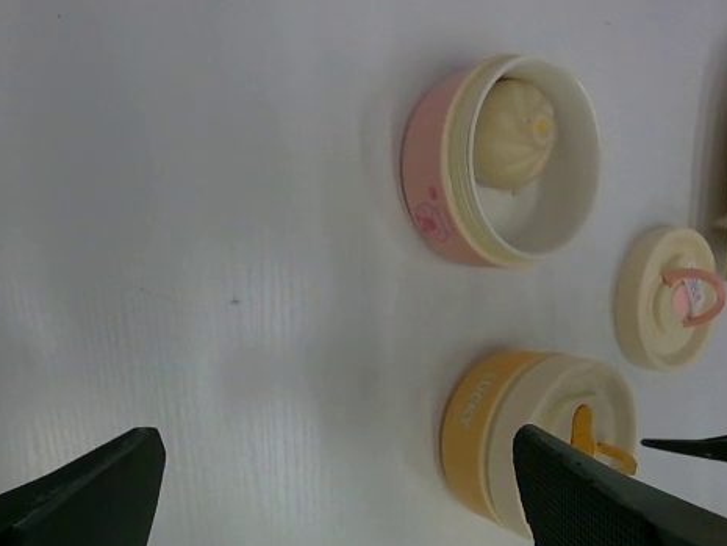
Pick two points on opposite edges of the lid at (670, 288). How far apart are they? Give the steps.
Actual size ≈ 11.2 cm
Edges: (663, 370), (676, 228)
Size in the image = sqrt((676 - 663)^2 + (370 - 228)^2) = 143 px
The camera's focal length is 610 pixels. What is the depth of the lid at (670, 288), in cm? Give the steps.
Distance = focal length * actual size / size in the image = 610 * 11.2 / 143 = 47.8 cm
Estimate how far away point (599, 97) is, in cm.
43.2
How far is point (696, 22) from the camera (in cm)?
48.2
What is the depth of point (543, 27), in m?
0.39
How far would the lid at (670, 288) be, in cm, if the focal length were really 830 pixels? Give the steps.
Distance = focal length * actual size / size in the image = 830 * 11.2 / 143 = 65.0 cm
